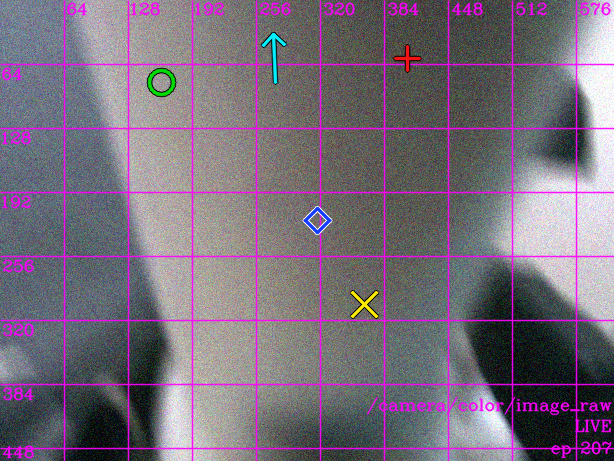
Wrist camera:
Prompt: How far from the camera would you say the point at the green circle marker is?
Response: 4.5 centimetres.

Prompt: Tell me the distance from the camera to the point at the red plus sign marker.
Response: 3.8 centimetres.

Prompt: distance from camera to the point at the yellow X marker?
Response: 5.2 centimetres.

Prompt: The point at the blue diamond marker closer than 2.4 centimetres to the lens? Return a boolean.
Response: False

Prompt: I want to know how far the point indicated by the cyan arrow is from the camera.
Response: 3.8 centimetres.

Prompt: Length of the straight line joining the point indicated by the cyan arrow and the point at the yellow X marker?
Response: 3.4 centimetres.

